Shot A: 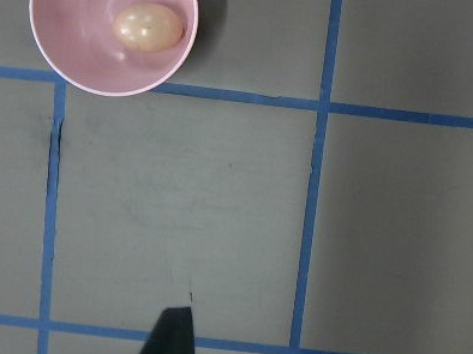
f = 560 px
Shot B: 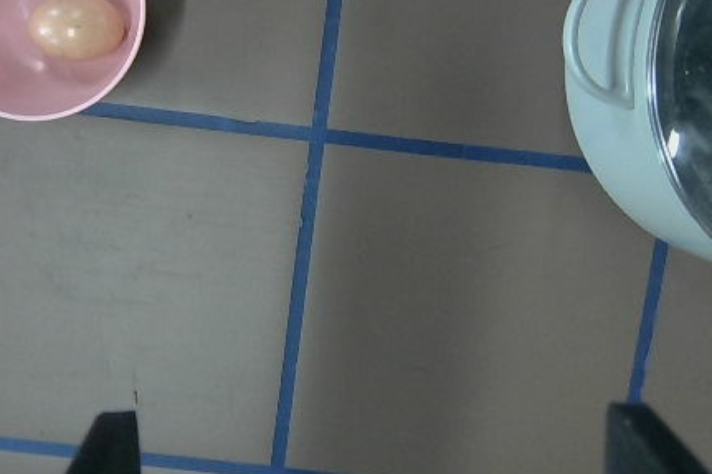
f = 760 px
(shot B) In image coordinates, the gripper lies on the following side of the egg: right.
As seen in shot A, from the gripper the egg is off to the left.
